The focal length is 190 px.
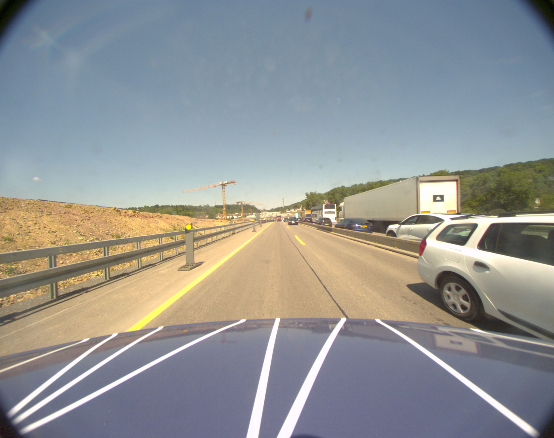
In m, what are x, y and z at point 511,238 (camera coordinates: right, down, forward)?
(3.09, 0.23, 2.58)

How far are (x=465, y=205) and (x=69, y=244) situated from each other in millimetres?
22184

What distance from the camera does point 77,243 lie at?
1048cm

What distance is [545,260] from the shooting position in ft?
9.38

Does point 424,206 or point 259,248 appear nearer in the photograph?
point 259,248

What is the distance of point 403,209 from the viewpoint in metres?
13.5

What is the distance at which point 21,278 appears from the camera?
7184 millimetres

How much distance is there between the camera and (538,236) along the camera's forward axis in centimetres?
260

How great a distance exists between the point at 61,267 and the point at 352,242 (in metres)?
14.6

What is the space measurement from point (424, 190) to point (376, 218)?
14.7 feet

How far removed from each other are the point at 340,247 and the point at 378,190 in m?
9.01

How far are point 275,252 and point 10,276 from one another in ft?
32.3

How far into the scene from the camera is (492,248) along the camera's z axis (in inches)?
96.6

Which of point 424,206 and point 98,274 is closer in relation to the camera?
point 98,274

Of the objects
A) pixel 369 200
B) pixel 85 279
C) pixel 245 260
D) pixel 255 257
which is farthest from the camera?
pixel 369 200

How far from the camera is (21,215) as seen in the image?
32.7 feet

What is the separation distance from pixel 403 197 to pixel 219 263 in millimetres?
12862

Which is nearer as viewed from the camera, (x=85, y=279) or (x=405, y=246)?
(x=405, y=246)

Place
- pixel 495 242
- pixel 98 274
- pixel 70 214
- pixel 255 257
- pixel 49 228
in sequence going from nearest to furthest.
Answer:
1. pixel 495 242
2. pixel 98 274
3. pixel 255 257
4. pixel 49 228
5. pixel 70 214

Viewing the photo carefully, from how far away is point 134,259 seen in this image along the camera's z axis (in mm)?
6339

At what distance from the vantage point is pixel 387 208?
1541 cm

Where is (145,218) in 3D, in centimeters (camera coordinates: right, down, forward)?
(-1312, -23, 1923)

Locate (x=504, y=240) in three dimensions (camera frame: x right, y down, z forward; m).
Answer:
(3.39, 0.30, 2.92)
